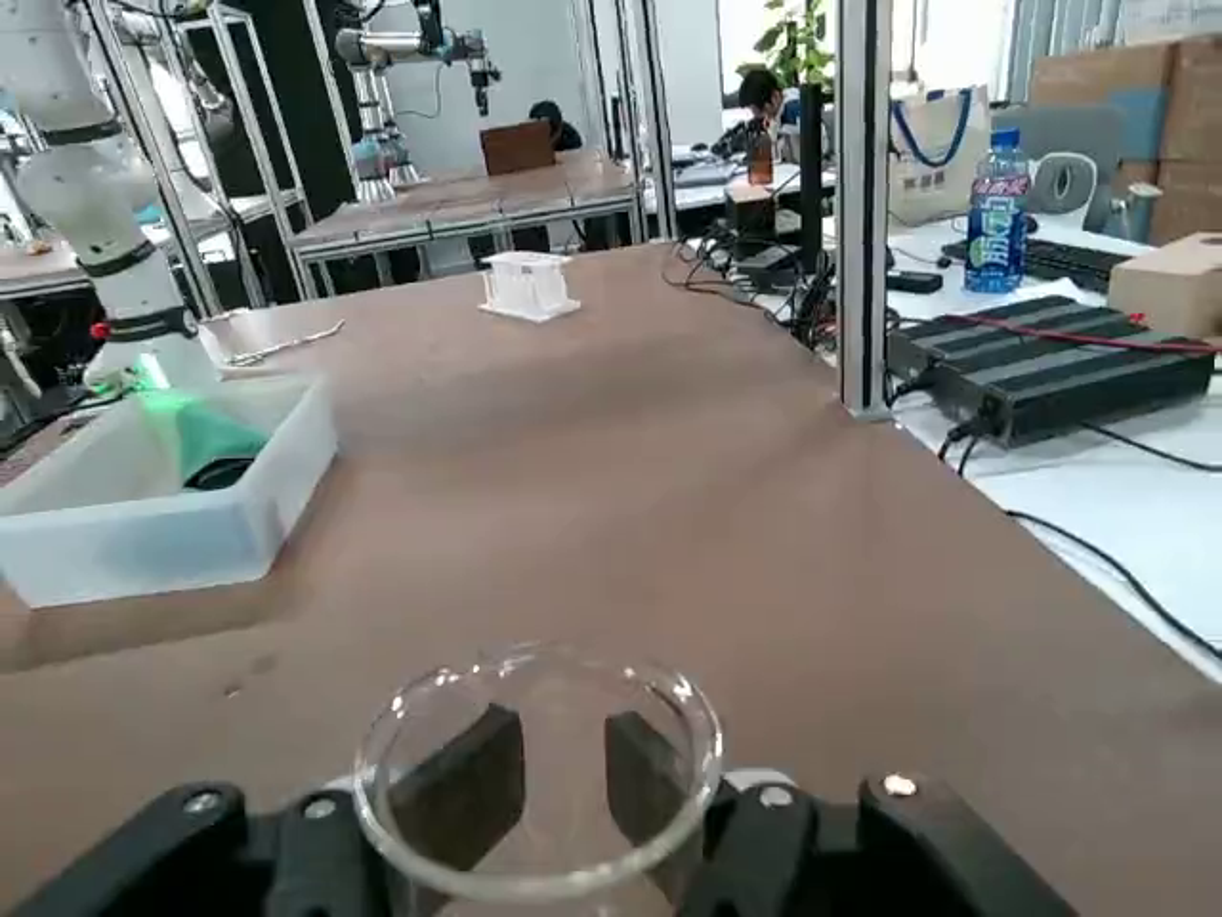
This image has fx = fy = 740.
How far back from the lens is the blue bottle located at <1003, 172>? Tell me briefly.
The blue bottle located at <1003, 172> has a depth from the camera of 1091 mm.
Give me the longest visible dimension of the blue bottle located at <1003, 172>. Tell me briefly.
The object referred to as the blue bottle located at <1003, 172> is roughly 233 mm long.
